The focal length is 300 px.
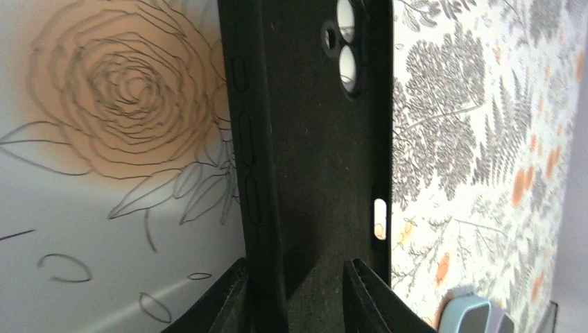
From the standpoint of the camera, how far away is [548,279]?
522 millimetres

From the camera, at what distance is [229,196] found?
0.091 metres

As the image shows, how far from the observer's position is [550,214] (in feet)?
1.499

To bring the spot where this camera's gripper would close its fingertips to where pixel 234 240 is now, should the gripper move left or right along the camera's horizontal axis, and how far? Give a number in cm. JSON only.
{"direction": "left", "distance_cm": 2.1}

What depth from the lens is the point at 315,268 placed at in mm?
105

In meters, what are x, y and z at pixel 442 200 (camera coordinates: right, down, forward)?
(0.094, 0.022, 0.191)

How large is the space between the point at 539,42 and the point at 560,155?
244mm

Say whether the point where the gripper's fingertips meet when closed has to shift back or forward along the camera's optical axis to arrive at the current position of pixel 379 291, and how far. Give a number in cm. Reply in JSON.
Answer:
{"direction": "back", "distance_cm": 2.7}

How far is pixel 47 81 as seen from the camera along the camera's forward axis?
60mm

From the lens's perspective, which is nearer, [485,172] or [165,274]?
[165,274]

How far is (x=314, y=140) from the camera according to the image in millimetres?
99

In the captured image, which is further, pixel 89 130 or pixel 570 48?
pixel 570 48

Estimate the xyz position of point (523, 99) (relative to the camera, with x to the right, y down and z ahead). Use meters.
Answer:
(0.217, -0.063, 0.282)

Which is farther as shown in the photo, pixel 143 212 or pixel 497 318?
pixel 497 318

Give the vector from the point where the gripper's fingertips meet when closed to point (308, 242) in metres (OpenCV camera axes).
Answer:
(0.003, -0.008, 0.006)

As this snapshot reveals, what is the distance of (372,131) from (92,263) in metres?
0.103

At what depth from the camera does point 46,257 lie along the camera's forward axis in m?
0.064

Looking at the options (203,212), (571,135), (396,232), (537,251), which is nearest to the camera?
(203,212)

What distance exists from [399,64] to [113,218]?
13.0cm

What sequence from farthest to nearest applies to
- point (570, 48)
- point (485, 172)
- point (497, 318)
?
point (570, 48), point (497, 318), point (485, 172)

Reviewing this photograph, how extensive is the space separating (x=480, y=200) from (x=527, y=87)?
0.438ft

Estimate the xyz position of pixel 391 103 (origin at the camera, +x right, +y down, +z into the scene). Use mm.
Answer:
(40, -26, 125)

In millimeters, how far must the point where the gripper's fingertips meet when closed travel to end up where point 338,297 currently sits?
33

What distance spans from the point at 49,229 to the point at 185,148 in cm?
3.4

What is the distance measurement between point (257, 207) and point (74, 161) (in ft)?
0.137

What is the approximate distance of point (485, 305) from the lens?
0.242 m

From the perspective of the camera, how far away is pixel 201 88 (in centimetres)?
8.1
